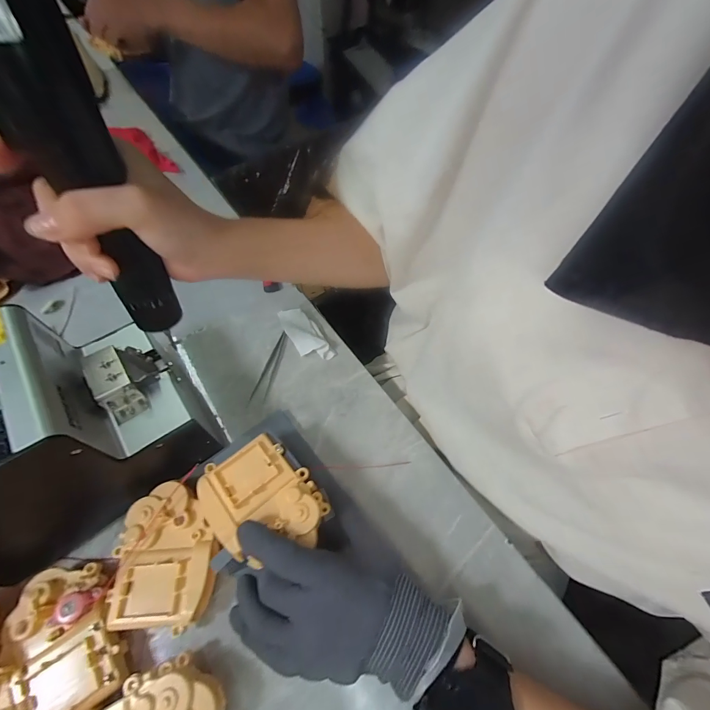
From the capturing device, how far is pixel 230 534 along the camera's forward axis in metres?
0.252

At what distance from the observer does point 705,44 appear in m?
0.121

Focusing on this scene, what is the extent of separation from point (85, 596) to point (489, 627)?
30.0 centimetres

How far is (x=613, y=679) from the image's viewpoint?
0.251m

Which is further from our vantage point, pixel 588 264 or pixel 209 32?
pixel 209 32

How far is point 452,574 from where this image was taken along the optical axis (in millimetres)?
286

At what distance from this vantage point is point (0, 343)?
23.2cm

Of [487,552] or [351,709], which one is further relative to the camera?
[487,552]

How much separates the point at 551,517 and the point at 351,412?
0.639 feet

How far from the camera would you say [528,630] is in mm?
268

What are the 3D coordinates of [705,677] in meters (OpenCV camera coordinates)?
(0.234, 0.216, 0.233)

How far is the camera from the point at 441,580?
11.21 inches

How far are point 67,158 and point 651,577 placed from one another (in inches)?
14.77

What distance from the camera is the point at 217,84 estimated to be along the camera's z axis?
808mm

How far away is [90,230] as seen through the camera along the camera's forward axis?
18.2 cm

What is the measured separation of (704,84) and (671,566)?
210 mm

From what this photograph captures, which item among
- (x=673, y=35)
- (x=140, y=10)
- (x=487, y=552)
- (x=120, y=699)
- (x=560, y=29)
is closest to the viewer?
(x=673, y=35)

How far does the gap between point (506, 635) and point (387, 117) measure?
15.23 inches

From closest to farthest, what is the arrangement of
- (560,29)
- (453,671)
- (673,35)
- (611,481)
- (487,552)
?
(673,35) → (560,29) → (611,481) → (453,671) → (487,552)

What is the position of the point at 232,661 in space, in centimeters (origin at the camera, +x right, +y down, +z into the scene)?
(-9.2, 22.9, 26.1)

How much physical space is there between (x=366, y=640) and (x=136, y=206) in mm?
289

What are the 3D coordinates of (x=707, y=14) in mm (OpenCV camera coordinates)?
(121, -117, 120)

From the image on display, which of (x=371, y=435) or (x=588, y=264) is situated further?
(x=371, y=435)
